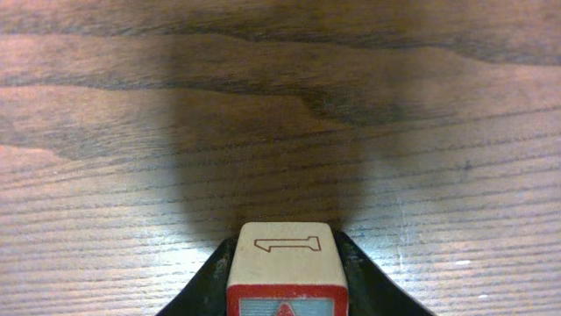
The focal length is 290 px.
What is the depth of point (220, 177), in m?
0.09
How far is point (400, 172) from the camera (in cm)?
8.9
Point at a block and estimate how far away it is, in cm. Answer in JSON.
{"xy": [287, 281], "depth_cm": 7.3}
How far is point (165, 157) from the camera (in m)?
0.09
